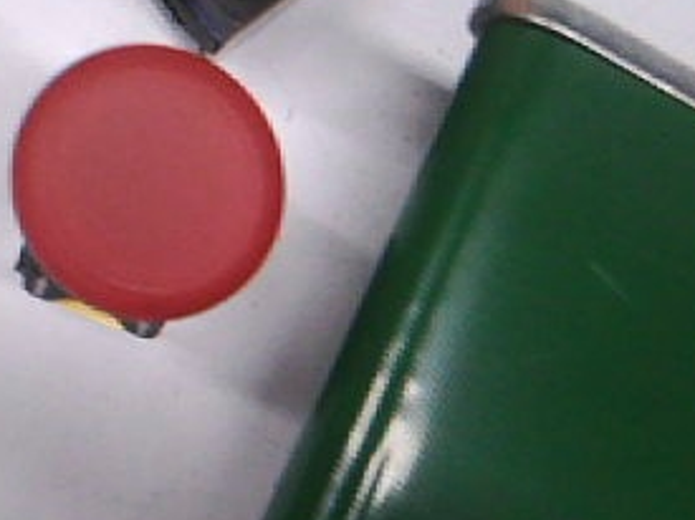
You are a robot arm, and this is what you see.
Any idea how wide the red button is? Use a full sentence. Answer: From the image, the width of the red button is estimated at 38 millimetres.
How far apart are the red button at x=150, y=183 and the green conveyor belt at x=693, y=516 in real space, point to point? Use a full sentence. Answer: The segment joining the red button and the green conveyor belt has a length of 101 millimetres.
